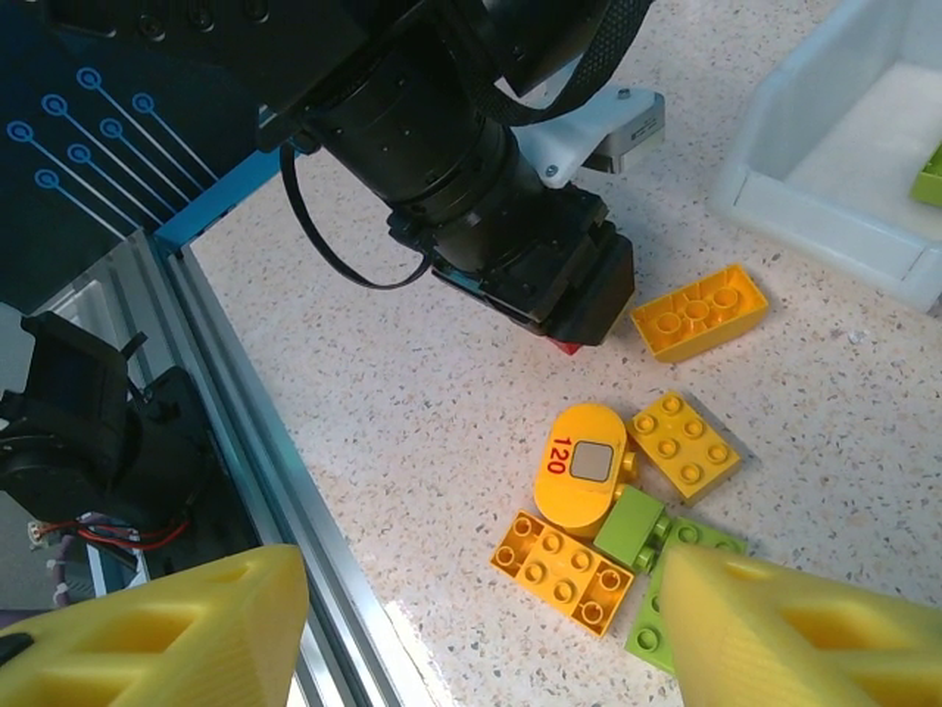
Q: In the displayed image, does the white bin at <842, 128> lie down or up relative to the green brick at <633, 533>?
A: up
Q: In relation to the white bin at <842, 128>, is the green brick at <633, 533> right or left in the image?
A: left
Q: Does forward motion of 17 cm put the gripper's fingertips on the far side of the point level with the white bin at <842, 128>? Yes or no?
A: no
